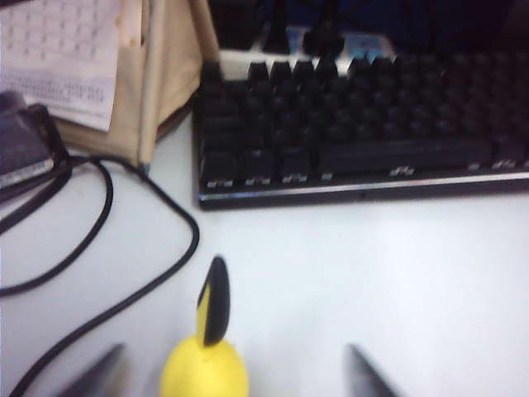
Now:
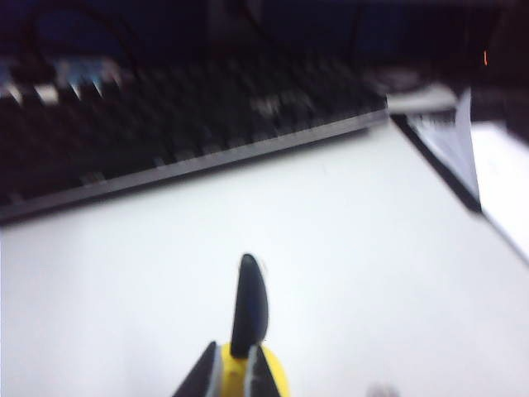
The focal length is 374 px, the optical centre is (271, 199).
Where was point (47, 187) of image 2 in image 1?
[358, 169]
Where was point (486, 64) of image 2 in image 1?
out of view
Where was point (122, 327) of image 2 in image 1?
[458, 360]
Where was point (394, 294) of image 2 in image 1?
out of view
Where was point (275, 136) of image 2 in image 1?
out of view
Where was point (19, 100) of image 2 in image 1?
[320, 70]
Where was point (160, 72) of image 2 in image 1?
[462, 56]
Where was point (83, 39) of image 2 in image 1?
[371, 12]
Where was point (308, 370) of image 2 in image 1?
out of view
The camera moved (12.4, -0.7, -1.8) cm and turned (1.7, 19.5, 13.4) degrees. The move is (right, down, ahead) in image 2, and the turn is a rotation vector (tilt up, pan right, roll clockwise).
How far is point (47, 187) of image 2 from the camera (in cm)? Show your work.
Same point in image 1: (358, 169)
Lens distortion: small
Corrected for the turn = (358, 169) rotated by (-1.7, -19.5, -13.4) degrees = (222, 176)
Shift in x = 222 − 47 = 175 px
Pixels from centre = 222 − 271 = -49 px
Depth = (focal length × move right − pixels from centre × move ahead) ÷ shift = (374 × 12.4 − (-49) × (-1.8)) ÷ 175 = (4637.6 − 88.2) ÷ 175 = 4549.4 ÷ 175 = 26.0 cm
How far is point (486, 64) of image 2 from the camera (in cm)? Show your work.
Same point in image 1: out of view, so can't triangulate
Estimated depth ≈ 49.8 cm
